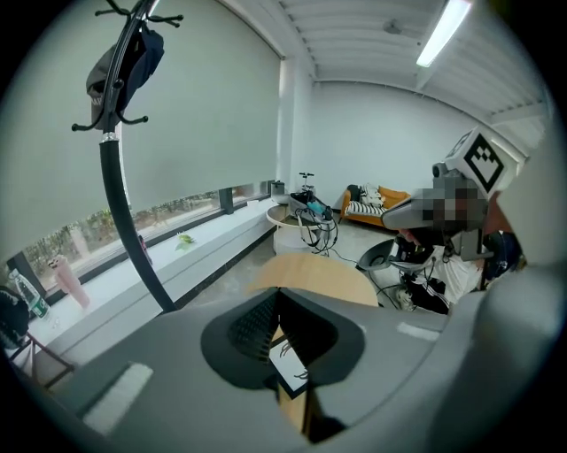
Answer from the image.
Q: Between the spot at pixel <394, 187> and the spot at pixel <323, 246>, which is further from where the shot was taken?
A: spot at pixel <394, 187>
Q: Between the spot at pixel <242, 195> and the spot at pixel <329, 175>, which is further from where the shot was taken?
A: spot at pixel <329, 175>
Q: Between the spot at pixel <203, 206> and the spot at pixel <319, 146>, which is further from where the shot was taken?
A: spot at pixel <319, 146>
